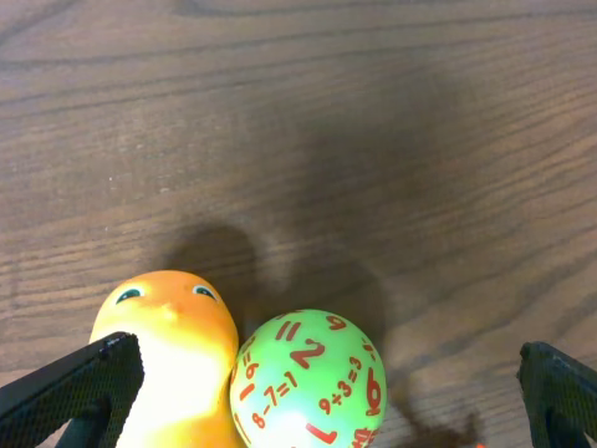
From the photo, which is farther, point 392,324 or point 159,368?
point 392,324

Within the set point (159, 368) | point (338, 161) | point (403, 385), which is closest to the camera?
point (159, 368)

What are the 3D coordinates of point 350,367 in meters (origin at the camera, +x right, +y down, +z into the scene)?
(0.020, 0.054, 0.152)

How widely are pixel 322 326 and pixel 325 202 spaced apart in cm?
8.6

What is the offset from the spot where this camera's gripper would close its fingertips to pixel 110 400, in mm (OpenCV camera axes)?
(-46, 3, -7)

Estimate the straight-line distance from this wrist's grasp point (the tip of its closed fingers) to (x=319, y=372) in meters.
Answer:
0.06

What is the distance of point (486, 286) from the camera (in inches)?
8.28

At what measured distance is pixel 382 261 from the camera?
21.8cm

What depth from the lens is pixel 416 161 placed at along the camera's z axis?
23.1 centimetres

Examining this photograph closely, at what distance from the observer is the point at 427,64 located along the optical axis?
24.5 centimetres

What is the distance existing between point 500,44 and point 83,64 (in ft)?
0.87

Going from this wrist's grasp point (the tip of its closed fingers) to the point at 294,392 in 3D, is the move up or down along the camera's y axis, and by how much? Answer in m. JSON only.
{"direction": "down", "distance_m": 0.026}

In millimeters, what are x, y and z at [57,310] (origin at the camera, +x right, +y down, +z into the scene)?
(-129, 47, 227)

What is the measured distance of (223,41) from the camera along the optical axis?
0.26 meters

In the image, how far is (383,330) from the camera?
0.21 meters

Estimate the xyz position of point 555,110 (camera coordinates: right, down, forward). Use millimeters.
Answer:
(155, -69, 231)

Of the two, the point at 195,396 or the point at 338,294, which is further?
the point at 338,294

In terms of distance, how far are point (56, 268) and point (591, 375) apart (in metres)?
0.25

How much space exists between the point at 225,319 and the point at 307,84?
0.496 feet

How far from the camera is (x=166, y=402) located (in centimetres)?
15.8

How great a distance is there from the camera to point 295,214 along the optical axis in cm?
22.9

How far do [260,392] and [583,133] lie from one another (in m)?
0.23

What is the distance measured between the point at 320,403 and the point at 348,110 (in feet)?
0.55

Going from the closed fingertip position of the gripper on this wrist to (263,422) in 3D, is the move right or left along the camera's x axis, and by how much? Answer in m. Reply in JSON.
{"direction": "left", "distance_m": 0.019}

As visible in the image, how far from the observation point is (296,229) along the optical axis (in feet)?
0.74

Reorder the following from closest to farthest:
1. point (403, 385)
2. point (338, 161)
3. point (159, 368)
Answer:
point (159, 368) < point (403, 385) < point (338, 161)

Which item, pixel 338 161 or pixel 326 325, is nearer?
pixel 326 325
